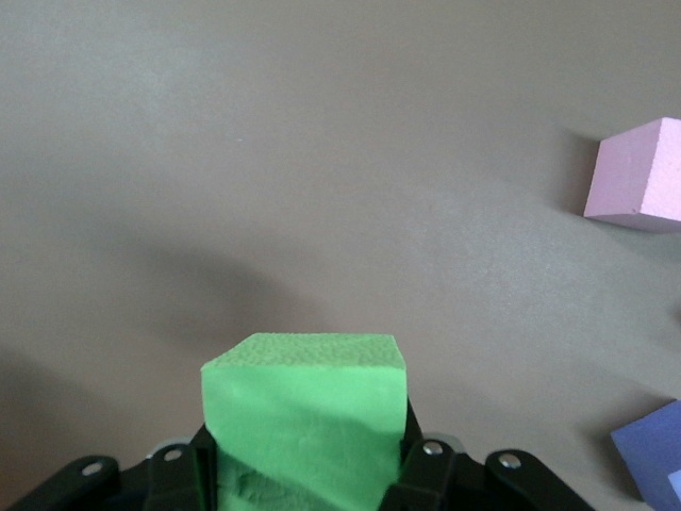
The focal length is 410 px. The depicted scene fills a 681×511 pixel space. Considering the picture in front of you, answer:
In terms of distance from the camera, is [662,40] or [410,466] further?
[662,40]

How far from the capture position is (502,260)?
31.6 cm

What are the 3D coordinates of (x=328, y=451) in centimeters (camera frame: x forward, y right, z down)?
(11.2, -0.4, 5.3)

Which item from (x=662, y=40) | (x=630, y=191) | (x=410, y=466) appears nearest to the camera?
(x=410, y=466)

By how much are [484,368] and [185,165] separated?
0.925 ft

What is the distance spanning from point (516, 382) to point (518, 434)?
41mm

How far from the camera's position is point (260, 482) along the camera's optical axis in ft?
0.37

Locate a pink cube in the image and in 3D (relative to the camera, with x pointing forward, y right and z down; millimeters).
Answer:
[640,176], at (260, 190, -52)

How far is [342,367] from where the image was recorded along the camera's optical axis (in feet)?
0.36

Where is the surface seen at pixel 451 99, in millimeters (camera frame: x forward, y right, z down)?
(314, 83, -121)

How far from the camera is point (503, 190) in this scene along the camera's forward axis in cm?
31.4

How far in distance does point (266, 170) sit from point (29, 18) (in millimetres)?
225

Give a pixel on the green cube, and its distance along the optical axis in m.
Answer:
(309, 421), 0.111 m

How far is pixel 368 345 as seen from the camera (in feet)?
0.45

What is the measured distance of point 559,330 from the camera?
0.32 meters

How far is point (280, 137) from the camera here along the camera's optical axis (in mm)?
319

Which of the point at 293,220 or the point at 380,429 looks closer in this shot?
the point at 380,429

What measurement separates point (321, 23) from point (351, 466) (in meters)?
0.31

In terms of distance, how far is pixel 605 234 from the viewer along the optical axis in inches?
12.32
